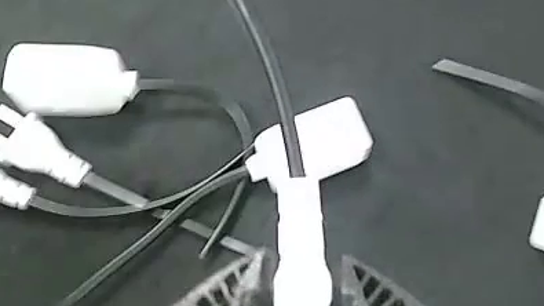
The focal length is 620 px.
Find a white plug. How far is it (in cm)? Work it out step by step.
Position in the image: (33, 149)
Edge pixels: (28, 169), (43, 122)
Size in the image = sqrt((43 - 28)**2 + (169 - 122)**2) = 49 px
Physical size ~ 2.3 cm
Depth = focal length * physical size / size in the image = 620 * 2.3 / 49 = 29.1 cm
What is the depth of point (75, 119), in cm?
31.1
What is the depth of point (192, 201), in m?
0.301
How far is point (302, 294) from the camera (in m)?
0.122
